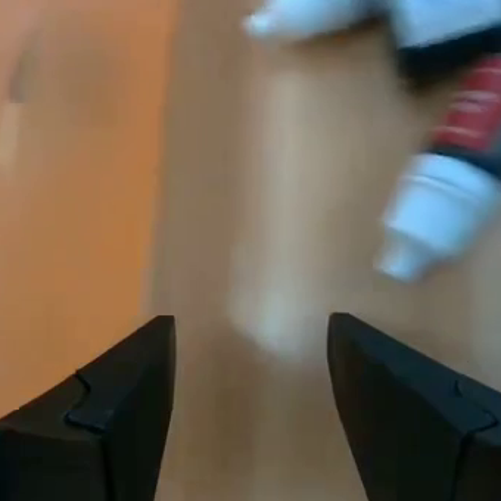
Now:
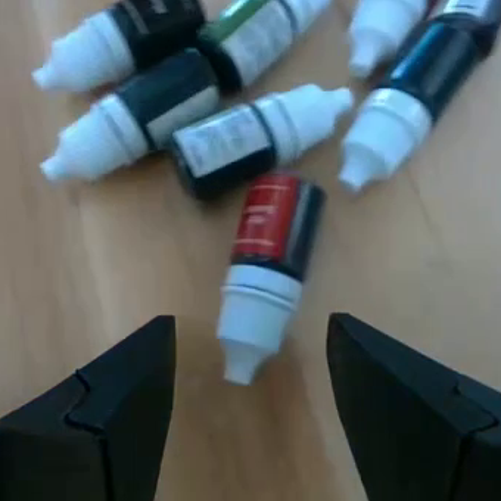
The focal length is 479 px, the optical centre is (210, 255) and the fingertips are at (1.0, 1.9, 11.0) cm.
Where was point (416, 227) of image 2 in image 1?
out of view
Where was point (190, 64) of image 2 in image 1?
out of view
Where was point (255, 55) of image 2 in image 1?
out of view
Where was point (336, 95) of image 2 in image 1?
out of view
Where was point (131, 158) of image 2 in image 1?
[345, 21]
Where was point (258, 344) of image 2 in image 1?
[432, 242]
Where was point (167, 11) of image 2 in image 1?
out of view
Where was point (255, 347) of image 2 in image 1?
[427, 245]
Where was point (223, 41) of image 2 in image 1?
out of view
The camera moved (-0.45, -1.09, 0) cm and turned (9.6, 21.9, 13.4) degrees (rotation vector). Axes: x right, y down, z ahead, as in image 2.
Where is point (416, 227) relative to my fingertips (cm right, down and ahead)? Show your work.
Match in image 1: out of view, so can't triangulate
Estimated depth ≈ 12.4 cm
Right of the camera = (x - centre x) * depth / focal length = (416 - 210) * 12.4 / 479 = 5.3 cm
Down from the camera = (y - centre y) * depth / focal length = (227 - 255) * 12.4 / 479 = -0.7 cm
From the fingertips = (right, down, depth) - fingertips = (5.3, -0.7, 12.4) - (1.0, 1.9, 11.0) = (4.3, -2.6, 1.4) cm
Would the fingertips close on that exact spot? no
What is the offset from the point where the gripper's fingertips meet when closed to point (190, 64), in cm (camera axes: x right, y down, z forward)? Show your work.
Match in image 1: out of view, so can't triangulate
Estimated depth ≈ 11.9 cm
Right of the camera = (x - centre x) * depth / focal length = (190 - 210) * 11.9 / 479 = -0.5 cm
Down from the camera = (y - centre y) * depth / focal length = (64 - 255) * 11.9 / 479 = -4.7 cm
From the fingertips = (right, down, depth) - fingertips = (-0.5, -4.7, 11.9) - (1.0, 1.9, 11.0) = (-1.5, -6.6, 0.9) cm
Would the fingertips close on that exact spot? no
